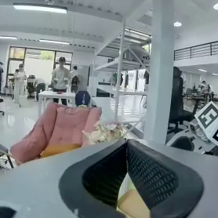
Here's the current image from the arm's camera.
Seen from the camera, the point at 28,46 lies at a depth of 434.2 cm.
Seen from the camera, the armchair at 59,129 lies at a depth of 128.3 cm.
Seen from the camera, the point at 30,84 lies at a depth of 498.5 cm.
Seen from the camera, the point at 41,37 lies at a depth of 406.3 cm.
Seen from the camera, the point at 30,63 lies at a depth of 457.2 cm.
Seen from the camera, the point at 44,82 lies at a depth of 492.1 cm.
